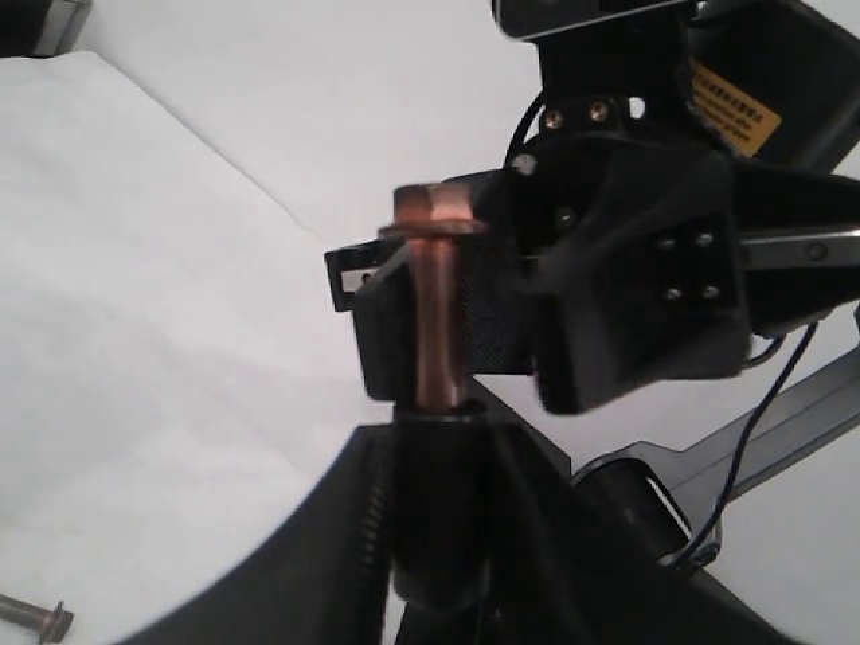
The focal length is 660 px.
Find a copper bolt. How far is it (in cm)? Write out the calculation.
Location: (433, 309)
Edge pixels: (430, 184), (462, 397)
Apparent size = sqrt((462 - 430)^2 + (397 - 184)^2) = 215 px
True size: about 3.5 cm
Distance from the camera = focal length * true size / apparent size = 660 * 3.5 / 215 = 10.7 cm
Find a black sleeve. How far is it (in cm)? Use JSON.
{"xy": [437, 538], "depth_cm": 10.4}
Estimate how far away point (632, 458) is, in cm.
52.3
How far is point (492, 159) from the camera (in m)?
0.77
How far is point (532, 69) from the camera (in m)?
0.73
